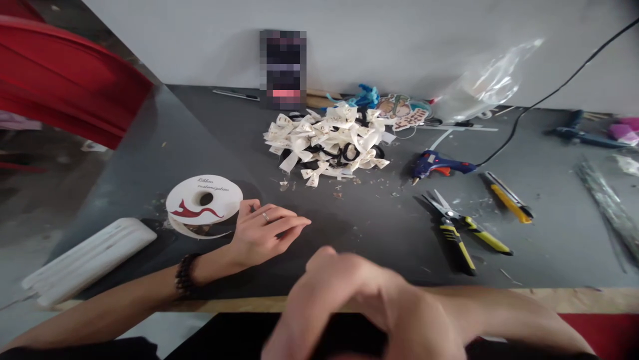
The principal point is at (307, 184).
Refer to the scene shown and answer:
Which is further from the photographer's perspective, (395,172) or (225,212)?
(395,172)

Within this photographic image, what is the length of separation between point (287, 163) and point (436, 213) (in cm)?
33.6

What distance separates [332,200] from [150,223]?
13.27 inches

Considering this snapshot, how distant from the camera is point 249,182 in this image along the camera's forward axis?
32.1 centimetres

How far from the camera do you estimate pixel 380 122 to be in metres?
0.32

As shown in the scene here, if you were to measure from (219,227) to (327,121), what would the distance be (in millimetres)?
313

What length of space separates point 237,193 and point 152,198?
0.537ft

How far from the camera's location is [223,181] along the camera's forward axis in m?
0.29

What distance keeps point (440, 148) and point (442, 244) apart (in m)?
0.29

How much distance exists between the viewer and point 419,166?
1.108 ft

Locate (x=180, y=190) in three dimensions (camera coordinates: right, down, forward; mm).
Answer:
(-226, 15, 280)

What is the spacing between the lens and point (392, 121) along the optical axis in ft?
1.06

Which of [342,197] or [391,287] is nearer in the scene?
[391,287]

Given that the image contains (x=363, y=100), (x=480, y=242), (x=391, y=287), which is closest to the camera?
(x=391, y=287)

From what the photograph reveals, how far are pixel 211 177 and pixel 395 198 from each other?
0.37 m

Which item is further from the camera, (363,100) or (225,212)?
(363,100)

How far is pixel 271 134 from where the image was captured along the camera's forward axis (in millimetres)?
326

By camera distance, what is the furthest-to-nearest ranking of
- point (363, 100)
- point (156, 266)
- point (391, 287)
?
point (363, 100) → point (156, 266) → point (391, 287)

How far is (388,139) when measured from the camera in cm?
37.9

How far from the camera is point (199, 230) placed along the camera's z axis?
0.28m

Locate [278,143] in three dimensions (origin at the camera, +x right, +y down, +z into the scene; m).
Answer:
(-0.059, -0.107, 0.319)

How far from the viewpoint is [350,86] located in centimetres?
40.4

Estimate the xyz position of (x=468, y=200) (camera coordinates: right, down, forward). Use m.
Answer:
(0.351, 0.047, 0.345)
